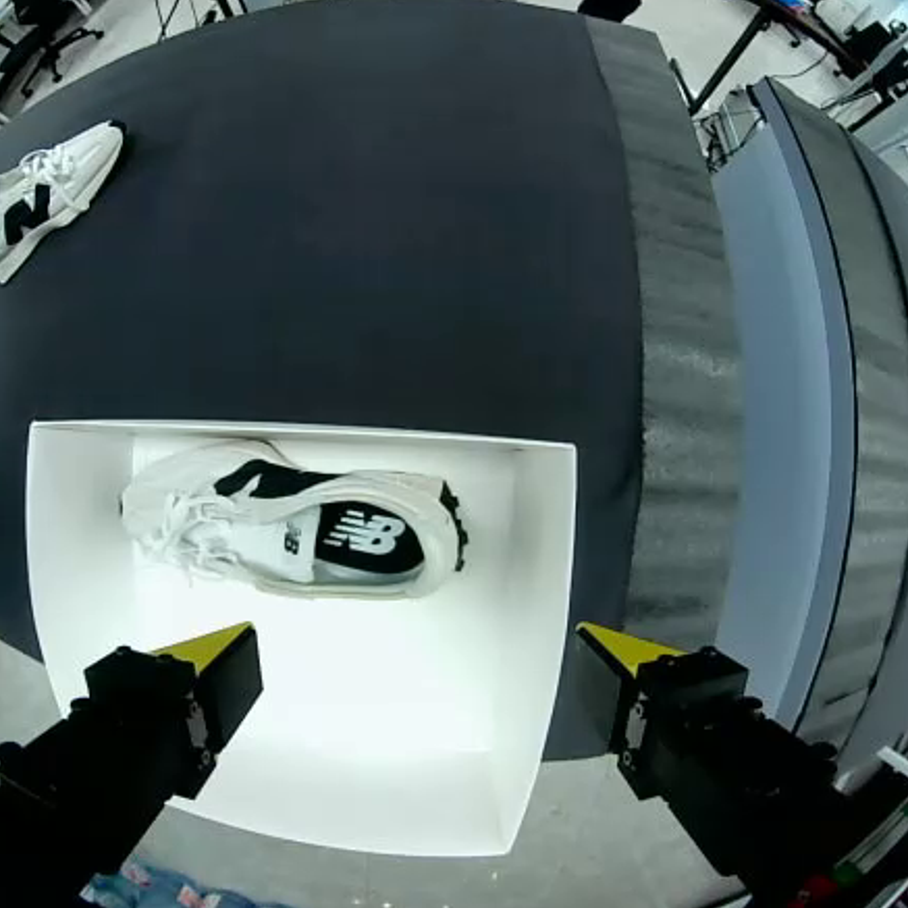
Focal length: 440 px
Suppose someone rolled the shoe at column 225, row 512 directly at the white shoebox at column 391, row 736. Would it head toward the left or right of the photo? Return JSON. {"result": "right"}
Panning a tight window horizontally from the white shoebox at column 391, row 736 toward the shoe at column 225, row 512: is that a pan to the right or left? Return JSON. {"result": "left"}
